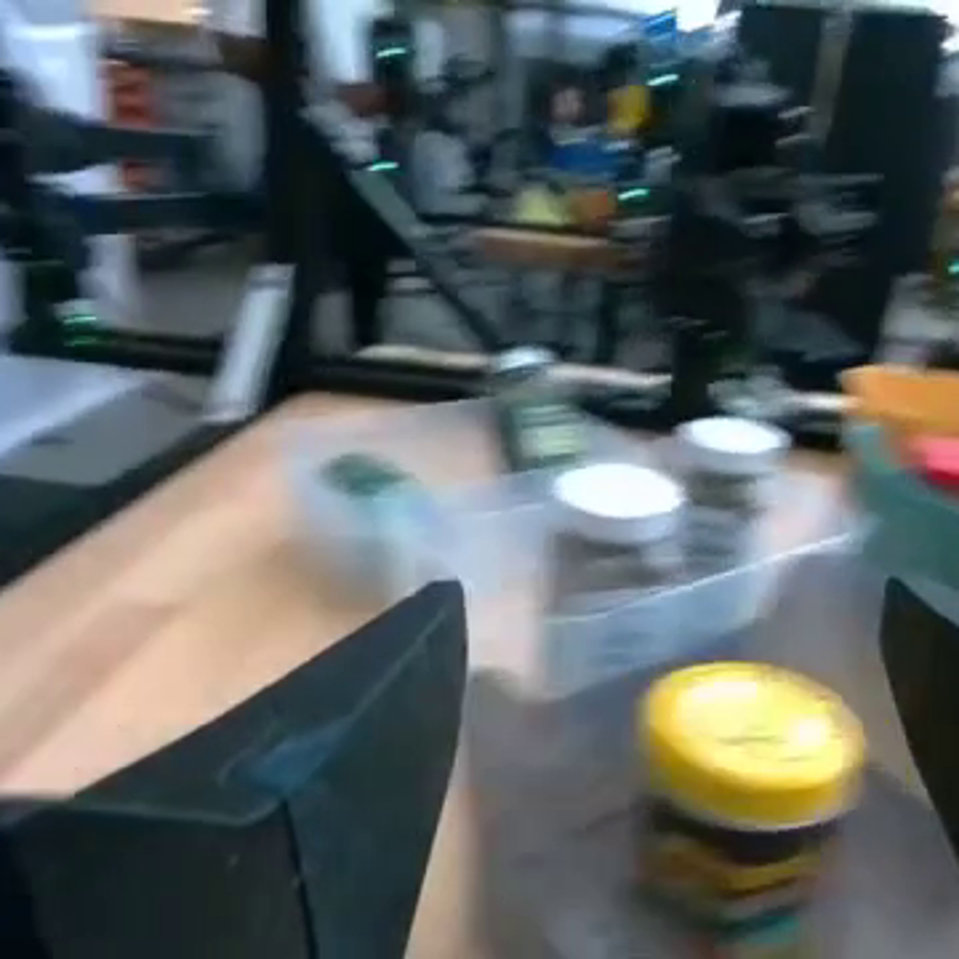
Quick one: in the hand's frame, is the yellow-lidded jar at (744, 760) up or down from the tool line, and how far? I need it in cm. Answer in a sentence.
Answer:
The up/down move of the end effector in its own frame that lines it up with the yellow-lidded jar at (744, 760) is 6.9cm down.
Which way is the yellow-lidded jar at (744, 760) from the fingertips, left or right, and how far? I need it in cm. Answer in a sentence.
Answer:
The left/right displacement of the yellow-lidded jar at (744, 760) relative to the tool tip is 2.6cm right.
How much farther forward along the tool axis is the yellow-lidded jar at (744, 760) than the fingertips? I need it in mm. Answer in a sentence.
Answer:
Projected onto the approach axis, the distance from the fingertips to the yellow-lidded jar at (744, 760) comes to 61mm.
